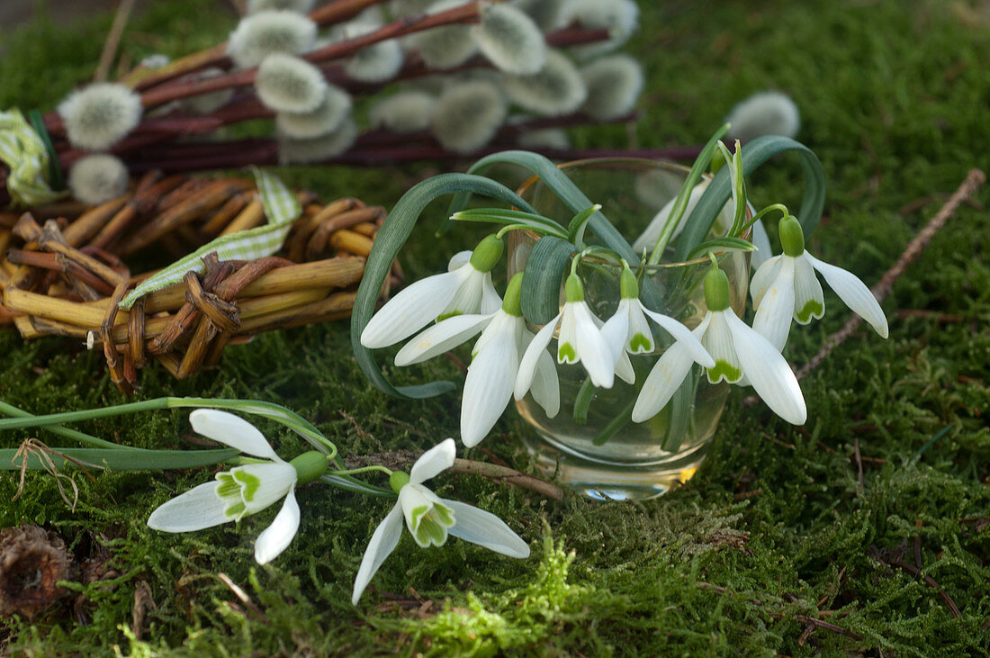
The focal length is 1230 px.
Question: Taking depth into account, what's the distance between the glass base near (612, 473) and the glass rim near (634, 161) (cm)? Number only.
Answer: 7.0

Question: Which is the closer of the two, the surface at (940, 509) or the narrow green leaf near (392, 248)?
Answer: narrow green leaf near (392, 248)

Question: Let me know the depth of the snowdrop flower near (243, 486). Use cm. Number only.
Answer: 22.7

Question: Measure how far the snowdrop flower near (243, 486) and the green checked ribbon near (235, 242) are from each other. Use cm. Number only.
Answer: 8.6

